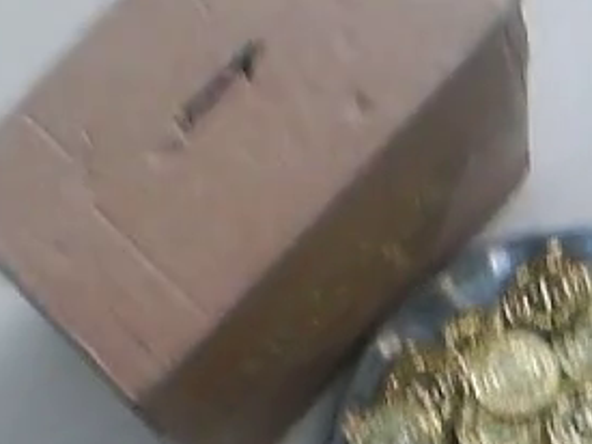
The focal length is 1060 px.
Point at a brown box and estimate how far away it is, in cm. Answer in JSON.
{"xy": [287, 121], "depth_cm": 38.0}
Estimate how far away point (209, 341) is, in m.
0.361
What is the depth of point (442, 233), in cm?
43.7
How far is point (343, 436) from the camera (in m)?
0.429
